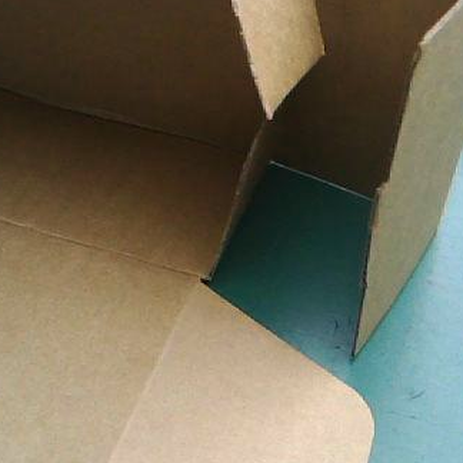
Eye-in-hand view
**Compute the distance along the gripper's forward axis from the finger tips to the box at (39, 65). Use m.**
0.32 metres

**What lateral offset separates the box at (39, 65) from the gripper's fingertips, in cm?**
left: 10 centimetres

